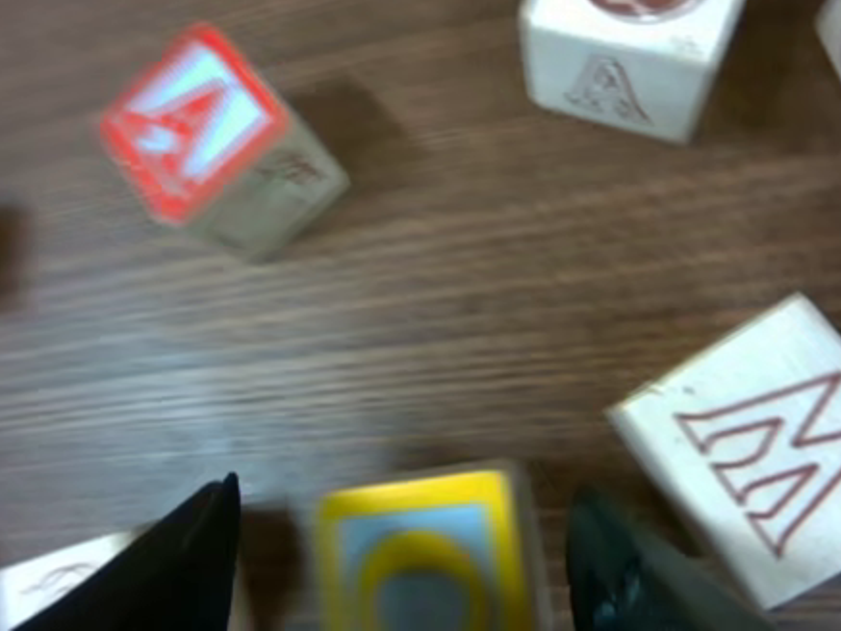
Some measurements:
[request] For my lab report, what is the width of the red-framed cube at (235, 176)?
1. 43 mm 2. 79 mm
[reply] 1
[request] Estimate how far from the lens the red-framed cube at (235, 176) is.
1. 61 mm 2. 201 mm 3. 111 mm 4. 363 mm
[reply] 3
